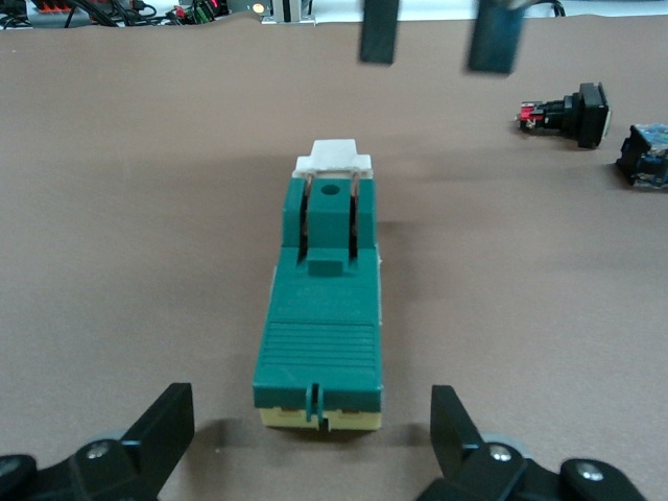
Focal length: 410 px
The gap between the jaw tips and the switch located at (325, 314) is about 4.2 centimetres.
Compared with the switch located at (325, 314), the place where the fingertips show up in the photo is lower.
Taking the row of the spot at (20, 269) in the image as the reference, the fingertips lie below it.
